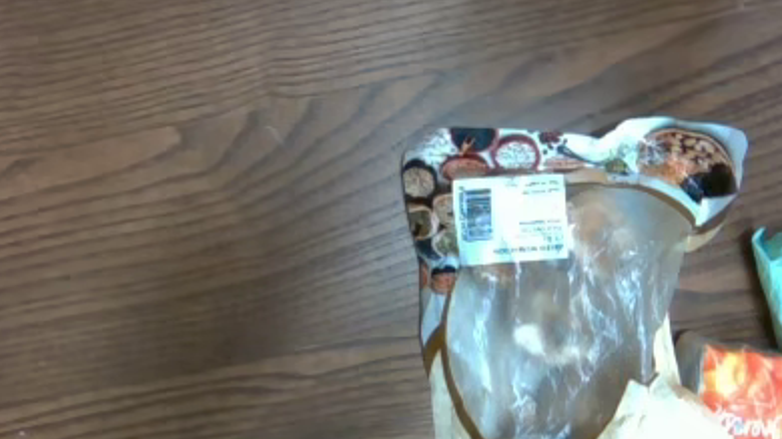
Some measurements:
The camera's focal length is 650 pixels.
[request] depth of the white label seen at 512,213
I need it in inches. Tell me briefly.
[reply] The white label seen at 512,213 appears at a camera distance of 11.2 in.
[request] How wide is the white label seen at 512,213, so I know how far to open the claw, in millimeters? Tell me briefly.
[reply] Width-wise, the white label seen at 512,213 comes in at 48 mm.
